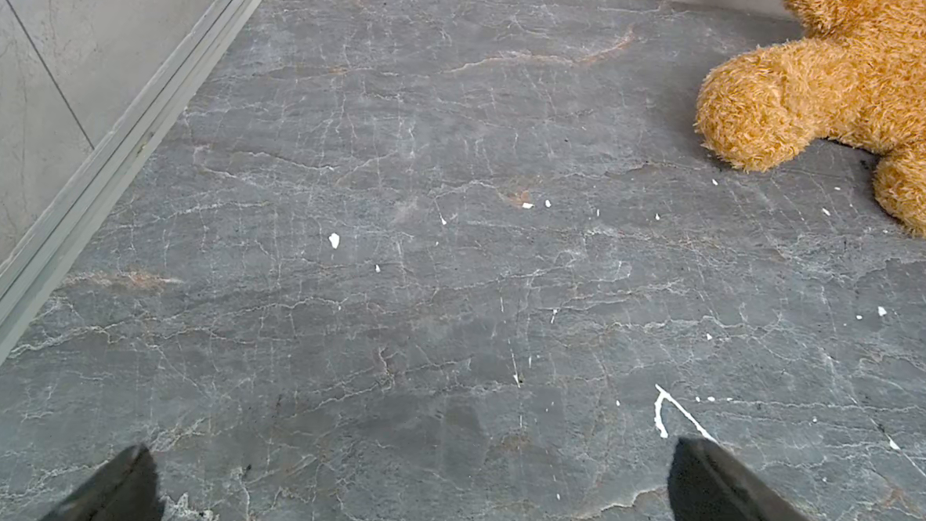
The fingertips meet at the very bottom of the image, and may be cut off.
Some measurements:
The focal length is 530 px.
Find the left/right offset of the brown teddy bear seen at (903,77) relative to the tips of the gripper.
0.32 m to the right.
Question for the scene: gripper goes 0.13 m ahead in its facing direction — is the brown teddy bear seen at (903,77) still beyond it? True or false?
True.
